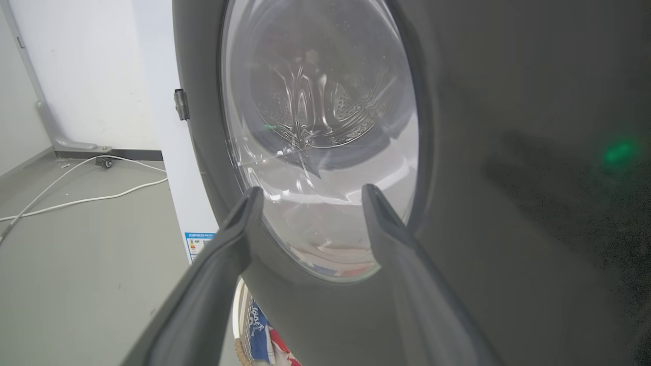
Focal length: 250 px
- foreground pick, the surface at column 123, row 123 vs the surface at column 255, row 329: the surface at column 255, row 329
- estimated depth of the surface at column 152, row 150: 103.5cm
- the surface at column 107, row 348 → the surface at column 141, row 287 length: 13.9cm
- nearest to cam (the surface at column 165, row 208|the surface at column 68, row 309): the surface at column 68, row 309
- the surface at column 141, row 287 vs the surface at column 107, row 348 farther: the surface at column 141, row 287
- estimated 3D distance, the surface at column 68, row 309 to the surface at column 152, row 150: 67.5cm
